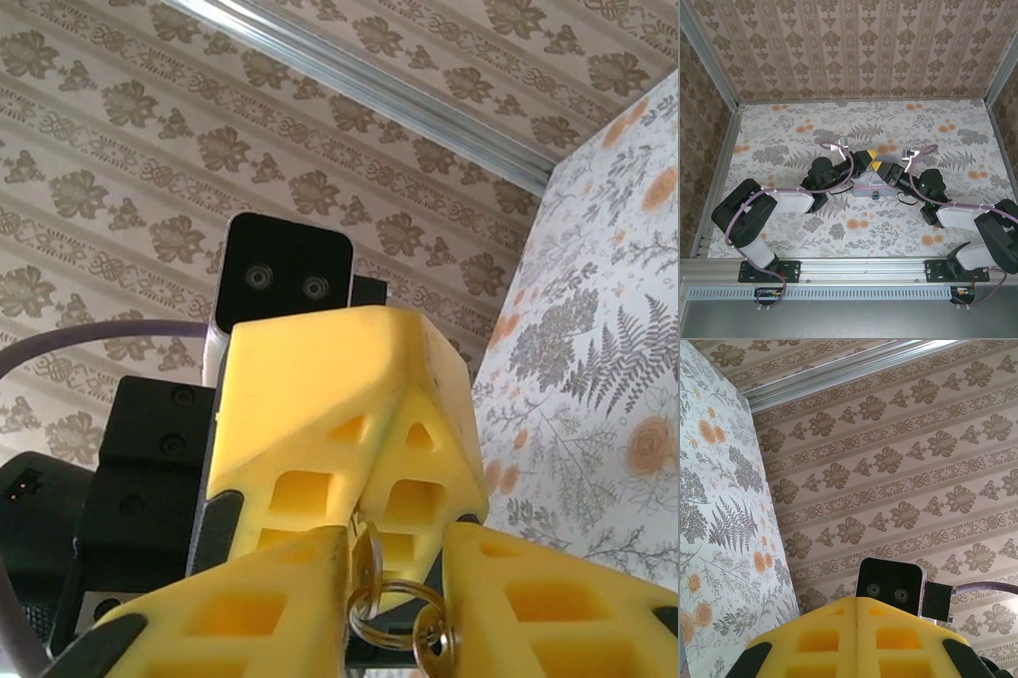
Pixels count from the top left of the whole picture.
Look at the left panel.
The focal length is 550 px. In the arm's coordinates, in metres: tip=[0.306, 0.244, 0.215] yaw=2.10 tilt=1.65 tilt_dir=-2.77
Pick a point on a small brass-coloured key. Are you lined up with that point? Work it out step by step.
Small brass-coloured key: at (363, 558)
Where the gripper would land, going straight down: (397, 549)
Gap right in the picture ~ -0.004 m
Gap up in the picture ~ 0.000 m
Picture right, in the arm's axes = (cos(yaw), sin(yaw)) = (cos(2.10), sin(2.10)) = (-0.505, 0.863)
Picture up, in the arm's axes = (-sin(yaw), cos(yaw)) = (-0.863, -0.505)
Move = gap right * picture right + gap up * picture up = -0.004 * (-0.505, 0.863) + 0.000 * (-0.863, -0.505) = (0.002, -0.003) m
Target = tip + move = (0.306, 0.244) + (0.002, -0.003) = (0.308, 0.241) m
Length of the move = sqrt(0.002**2 + (-0.003)**2) = 0.004 m
Lined up (within 0.02 m)? 0.004 < 0.02, so yes
